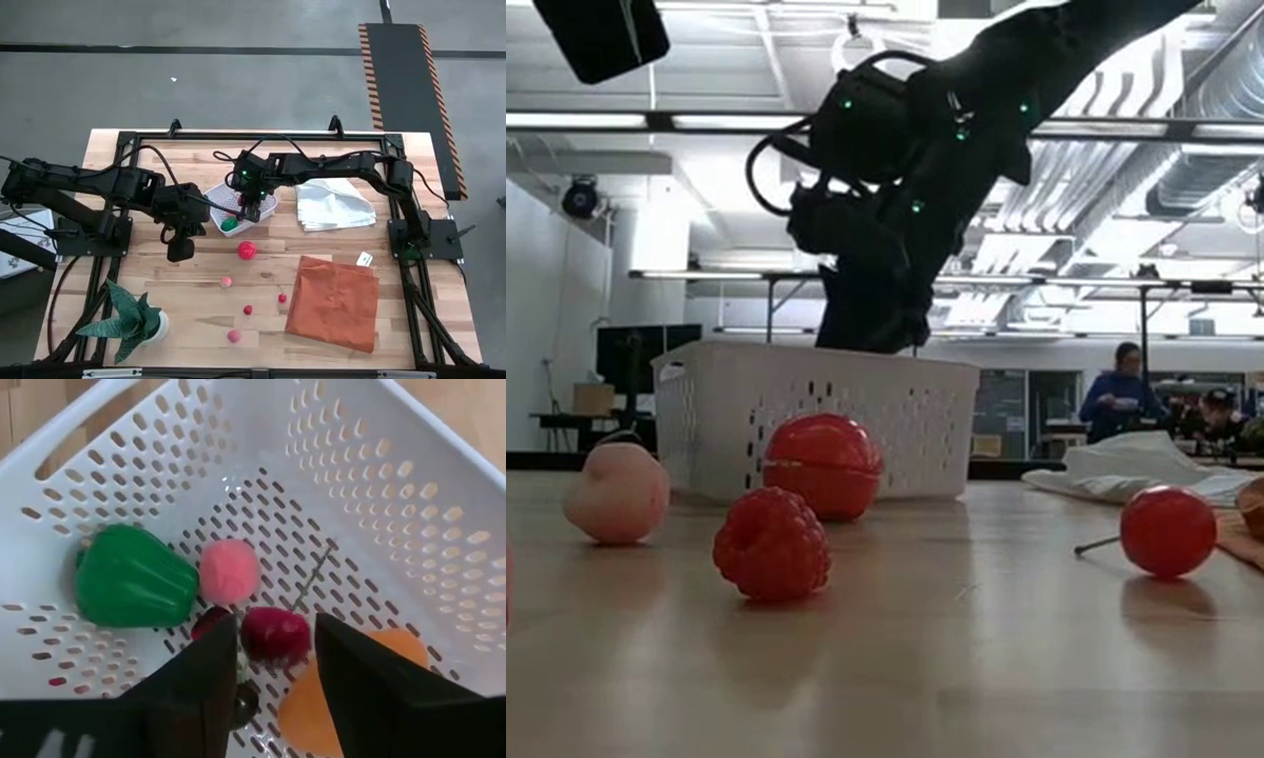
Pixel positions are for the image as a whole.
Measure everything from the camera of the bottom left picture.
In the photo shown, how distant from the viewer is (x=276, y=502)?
18.5cm

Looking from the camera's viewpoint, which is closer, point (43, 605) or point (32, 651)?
point (32, 651)

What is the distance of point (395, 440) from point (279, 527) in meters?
0.079

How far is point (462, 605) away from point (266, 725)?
0.340 feet

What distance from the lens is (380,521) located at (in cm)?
15.2

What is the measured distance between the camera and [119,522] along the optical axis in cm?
16.6

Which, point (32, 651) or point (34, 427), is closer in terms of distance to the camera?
point (32, 651)

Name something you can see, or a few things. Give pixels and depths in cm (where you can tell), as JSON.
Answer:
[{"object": "dark-red ball", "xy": [275, 635]}, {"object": "pink ball", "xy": [227, 570], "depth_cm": 15.8}, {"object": "white perforated plastic tub", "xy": [453, 515], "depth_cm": 11.5}, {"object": "green toy pepper", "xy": [130, 577], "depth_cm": 14.7}]

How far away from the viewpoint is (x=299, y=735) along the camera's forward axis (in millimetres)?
145

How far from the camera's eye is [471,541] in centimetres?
11.6

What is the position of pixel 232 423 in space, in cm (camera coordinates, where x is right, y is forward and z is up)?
(-1.0, 16.6, 7.1)

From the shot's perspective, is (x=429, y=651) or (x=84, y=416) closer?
(x=84, y=416)

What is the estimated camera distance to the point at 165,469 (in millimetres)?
160

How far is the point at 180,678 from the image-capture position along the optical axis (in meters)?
0.064

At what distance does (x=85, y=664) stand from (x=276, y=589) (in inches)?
3.68

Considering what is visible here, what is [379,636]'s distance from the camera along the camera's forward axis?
5.95 inches

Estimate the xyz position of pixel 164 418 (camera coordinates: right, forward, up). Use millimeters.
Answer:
(-36, 137, 61)

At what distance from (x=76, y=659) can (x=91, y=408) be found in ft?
0.305
